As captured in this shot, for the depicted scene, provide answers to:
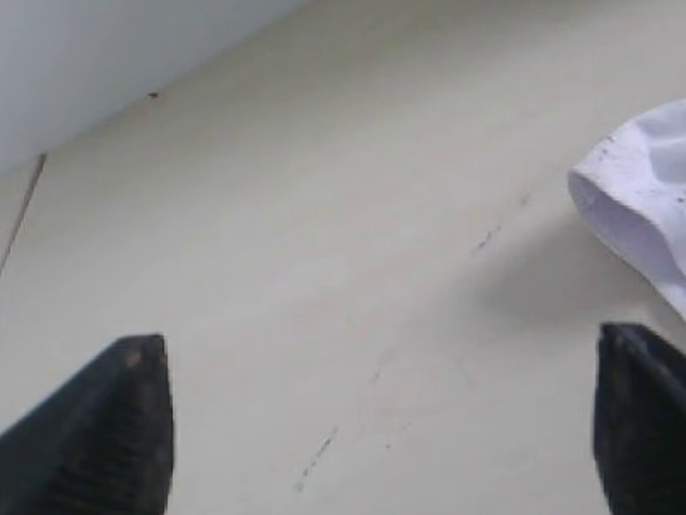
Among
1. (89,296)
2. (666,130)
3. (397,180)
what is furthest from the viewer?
(89,296)

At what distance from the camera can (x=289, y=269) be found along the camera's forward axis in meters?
0.440

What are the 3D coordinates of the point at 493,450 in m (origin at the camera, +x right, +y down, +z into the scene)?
(0.053, 0.067, 0.305)

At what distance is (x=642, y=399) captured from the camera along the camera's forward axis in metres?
0.102

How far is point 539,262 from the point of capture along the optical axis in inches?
13.74

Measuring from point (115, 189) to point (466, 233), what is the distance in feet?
1.074

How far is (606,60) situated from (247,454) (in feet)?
0.828

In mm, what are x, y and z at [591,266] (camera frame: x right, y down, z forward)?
(98, 3, 333)

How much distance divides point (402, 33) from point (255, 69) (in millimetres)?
136

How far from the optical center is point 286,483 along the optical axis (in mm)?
349

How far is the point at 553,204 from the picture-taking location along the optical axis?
0.366m

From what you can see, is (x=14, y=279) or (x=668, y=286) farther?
(x=14, y=279)

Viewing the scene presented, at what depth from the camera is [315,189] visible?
478mm

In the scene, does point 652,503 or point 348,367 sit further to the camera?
point 348,367

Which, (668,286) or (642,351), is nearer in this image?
(642,351)

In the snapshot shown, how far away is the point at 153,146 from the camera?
63.7cm

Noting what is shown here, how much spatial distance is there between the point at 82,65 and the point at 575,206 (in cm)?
46.7

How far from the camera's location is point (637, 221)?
0.335 metres

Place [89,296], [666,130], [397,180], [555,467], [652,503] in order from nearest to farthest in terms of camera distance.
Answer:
[652,503] < [555,467] < [666,130] < [397,180] < [89,296]

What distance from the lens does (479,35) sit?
0.491 meters

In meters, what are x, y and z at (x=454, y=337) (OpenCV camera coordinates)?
(0.046, 0.033, 0.348)

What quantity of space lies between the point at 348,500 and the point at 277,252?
16.3 cm

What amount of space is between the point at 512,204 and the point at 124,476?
0.980 feet
